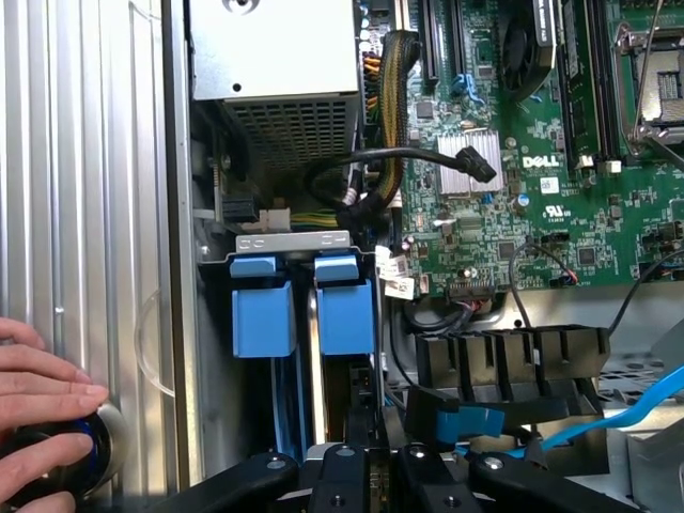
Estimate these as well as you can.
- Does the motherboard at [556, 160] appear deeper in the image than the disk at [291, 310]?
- Yes.
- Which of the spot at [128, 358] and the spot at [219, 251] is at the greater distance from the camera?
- The spot at [128, 358].
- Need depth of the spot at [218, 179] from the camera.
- 18.0 centimeters.
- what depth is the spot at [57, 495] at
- 25.8 centimeters.
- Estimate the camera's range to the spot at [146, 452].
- 31.7 centimeters.
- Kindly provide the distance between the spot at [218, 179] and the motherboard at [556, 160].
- 25.2 centimeters.
